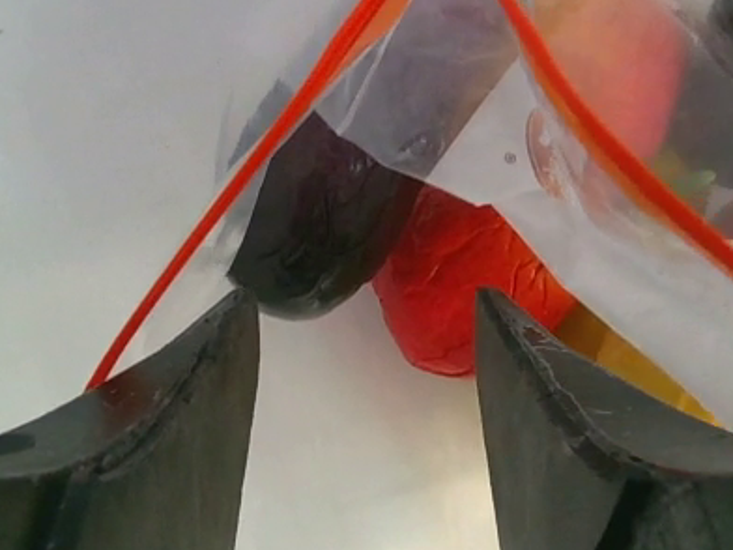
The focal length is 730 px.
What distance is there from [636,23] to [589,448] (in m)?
0.145

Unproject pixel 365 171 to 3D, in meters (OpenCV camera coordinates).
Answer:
(0.000, -0.024, 0.169)

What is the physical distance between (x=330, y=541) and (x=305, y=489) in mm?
17

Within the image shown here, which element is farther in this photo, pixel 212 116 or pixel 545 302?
pixel 212 116

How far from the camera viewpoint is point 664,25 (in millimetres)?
183

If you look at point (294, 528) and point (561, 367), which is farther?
point (294, 528)

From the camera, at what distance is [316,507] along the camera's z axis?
0.224 meters

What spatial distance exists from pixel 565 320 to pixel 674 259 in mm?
43

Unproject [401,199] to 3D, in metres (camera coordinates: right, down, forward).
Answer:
(0.008, -0.018, 0.176)

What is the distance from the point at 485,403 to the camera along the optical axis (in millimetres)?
133

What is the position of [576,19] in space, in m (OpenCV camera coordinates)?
(0.054, -0.066, 0.182)

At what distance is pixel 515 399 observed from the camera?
10.6 cm

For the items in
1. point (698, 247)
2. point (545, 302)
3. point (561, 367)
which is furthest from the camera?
point (545, 302)

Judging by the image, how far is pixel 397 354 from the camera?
0.233m

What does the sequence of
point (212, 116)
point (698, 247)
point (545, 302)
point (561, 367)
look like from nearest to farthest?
point (561, 367), point (698, 247), point (545, 302), point (212, 116)

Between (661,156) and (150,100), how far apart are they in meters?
0.149

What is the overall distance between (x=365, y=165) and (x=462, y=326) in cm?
6.1

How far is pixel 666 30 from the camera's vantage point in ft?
0.599

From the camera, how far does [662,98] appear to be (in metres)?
0.178

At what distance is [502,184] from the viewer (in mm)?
175

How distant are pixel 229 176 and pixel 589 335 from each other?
0.382 feet

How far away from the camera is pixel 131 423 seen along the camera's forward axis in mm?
83

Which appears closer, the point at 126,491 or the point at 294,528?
the point at 126,491
